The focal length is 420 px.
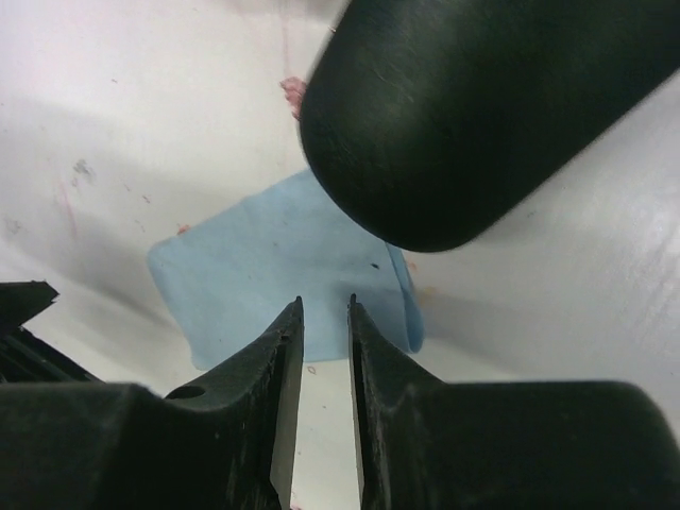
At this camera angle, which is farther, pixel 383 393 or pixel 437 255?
pixel 437 255

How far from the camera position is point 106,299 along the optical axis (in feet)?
0.841

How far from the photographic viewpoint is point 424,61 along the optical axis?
0.083m

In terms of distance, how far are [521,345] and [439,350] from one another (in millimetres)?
29

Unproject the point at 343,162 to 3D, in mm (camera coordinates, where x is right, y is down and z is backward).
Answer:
(0, -24, -105)

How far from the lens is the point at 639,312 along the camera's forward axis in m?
0.117

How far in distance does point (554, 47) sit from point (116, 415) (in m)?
0.085

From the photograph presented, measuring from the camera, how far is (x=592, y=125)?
3.11 inches

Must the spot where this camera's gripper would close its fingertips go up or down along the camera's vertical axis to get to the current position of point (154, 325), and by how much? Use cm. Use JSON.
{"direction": "down", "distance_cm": 2.0}

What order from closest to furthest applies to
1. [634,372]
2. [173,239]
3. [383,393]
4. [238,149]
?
1. [383,393]
2. [634,372]
3. [238,149]
4. [173,239]

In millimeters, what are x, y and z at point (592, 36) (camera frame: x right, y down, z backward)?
(43, -38, -70)

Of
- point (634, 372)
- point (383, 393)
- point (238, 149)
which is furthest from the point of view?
point (238, 149)

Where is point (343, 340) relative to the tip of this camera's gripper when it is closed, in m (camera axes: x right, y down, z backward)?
(0.006, 0.015, -0.026)

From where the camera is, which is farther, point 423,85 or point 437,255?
point 437,255

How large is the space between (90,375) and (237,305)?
18.9 centimetres

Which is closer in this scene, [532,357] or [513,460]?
[513,460]

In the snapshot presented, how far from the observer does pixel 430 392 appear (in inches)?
1.42

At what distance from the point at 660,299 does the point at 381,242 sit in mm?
83

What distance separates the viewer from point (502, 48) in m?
0.076

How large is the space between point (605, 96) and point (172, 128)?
15.7cm

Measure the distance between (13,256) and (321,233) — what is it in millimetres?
267

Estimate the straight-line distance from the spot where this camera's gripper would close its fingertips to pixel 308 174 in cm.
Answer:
5.0

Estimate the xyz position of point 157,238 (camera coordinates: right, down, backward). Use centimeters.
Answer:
(-9.3, -0.9, -20.8)

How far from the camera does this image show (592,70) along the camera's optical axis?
0.073 metres

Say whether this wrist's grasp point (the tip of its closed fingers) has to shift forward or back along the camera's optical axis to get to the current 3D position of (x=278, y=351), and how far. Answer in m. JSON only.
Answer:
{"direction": "back", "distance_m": 0.048}

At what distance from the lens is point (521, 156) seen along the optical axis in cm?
8.6

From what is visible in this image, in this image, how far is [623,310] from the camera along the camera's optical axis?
0.390 ft
